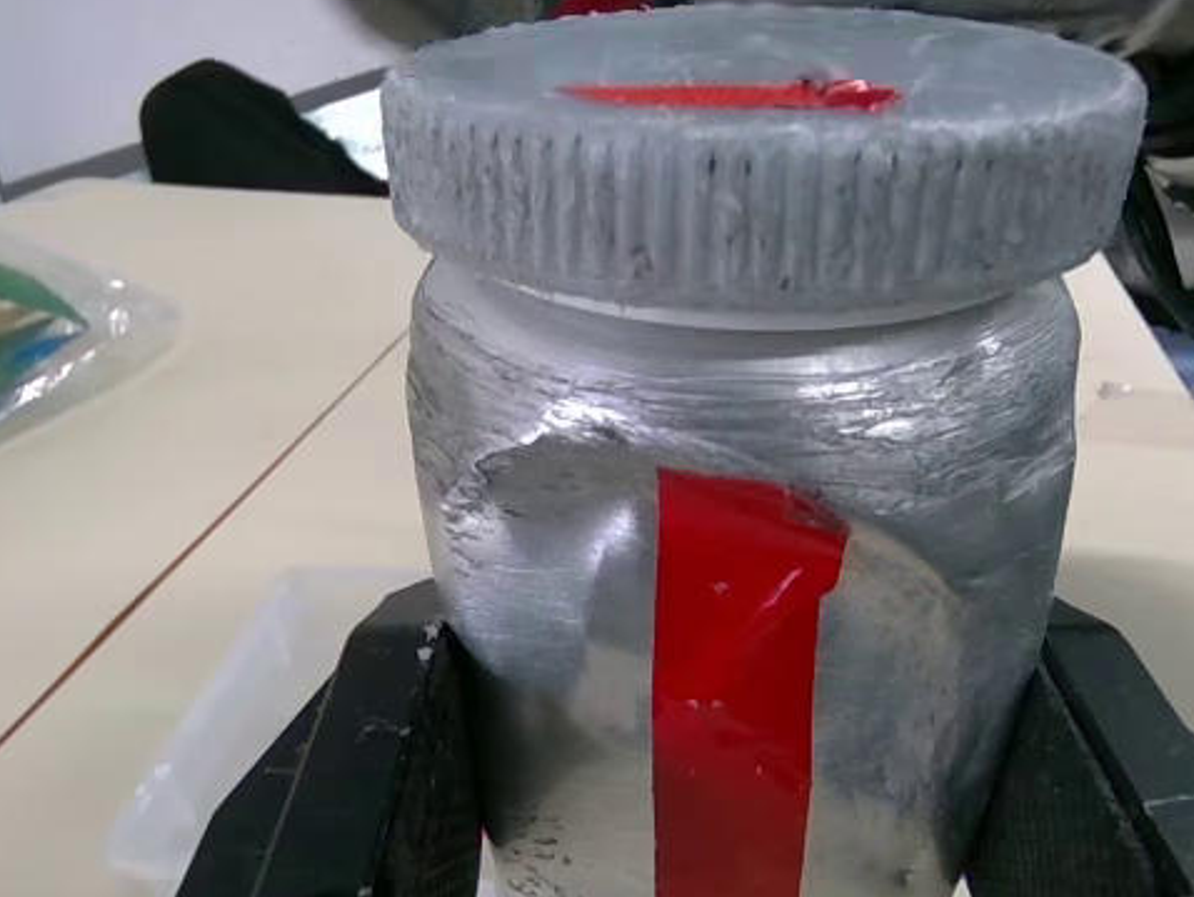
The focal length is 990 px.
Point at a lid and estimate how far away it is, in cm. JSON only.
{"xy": [768, 146], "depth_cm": 5.2}
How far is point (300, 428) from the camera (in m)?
0.401
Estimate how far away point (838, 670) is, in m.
0.064
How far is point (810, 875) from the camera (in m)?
0.073
